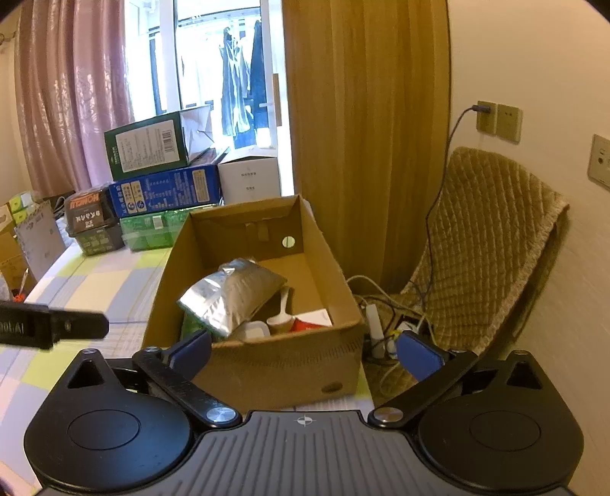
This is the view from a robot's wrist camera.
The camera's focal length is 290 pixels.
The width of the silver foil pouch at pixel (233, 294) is 8 centimetres.
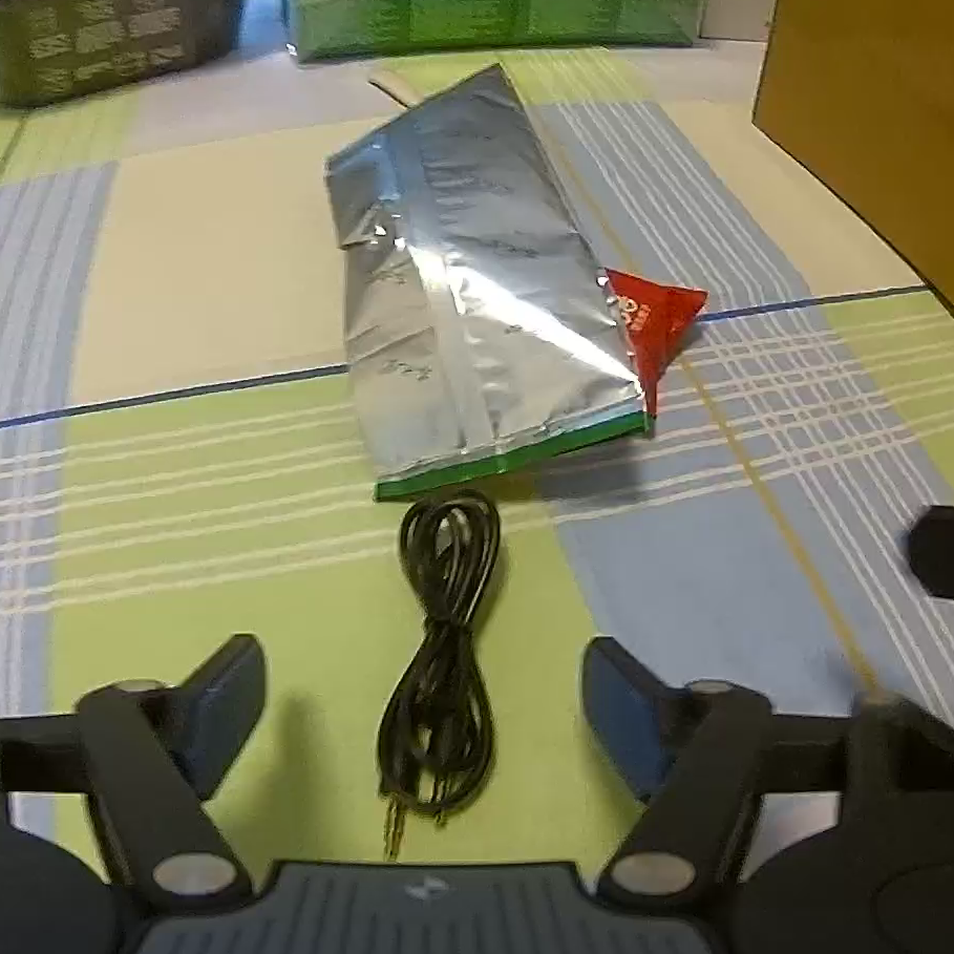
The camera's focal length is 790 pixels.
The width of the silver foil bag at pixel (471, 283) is 8 centimetres.
